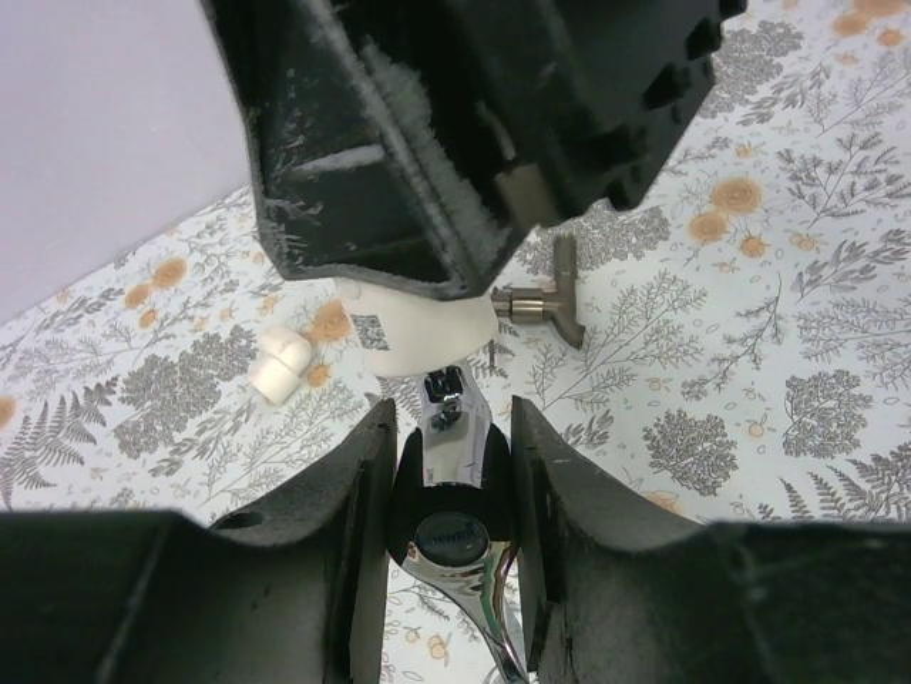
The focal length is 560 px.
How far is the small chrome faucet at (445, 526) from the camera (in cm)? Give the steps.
Actual size ≈ 2.6 cm
Opposite edges: (391, 531), (513, 521)
Apparent size = √((513 - 391)² + (531 - 521)²) = 122 px
Distance = focal length × actual size / apparent size = 560 × 2.6 / 122 = 11.9 cm
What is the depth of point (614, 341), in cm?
43.5
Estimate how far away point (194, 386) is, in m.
0.512
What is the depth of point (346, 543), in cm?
8.2
